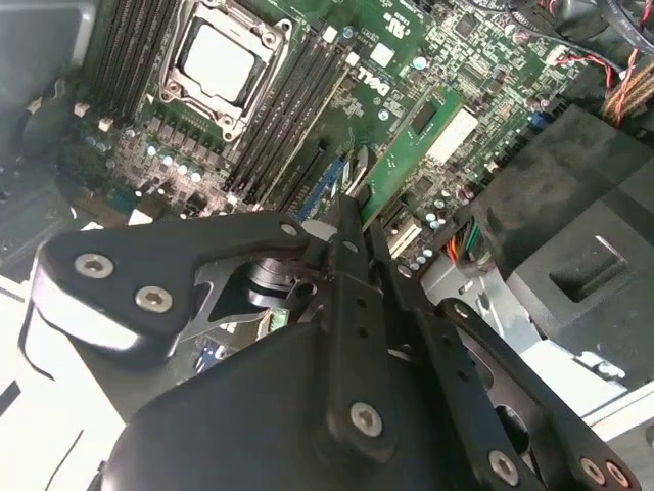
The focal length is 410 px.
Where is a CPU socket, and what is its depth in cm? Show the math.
Pixel: (226, 56)
Edge pixels: (169, 51), (271, 84)
Size in the image = sqrt((271 - 169)^2 + (84 - 51)^2) = 107 px
True size: about 7.8 cm
Depth = focal length * true size / size in the image = 410 * 7.8 / 107 = 29.9 cm
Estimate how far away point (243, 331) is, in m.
0.317
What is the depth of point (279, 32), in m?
0.281
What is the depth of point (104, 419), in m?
0.068
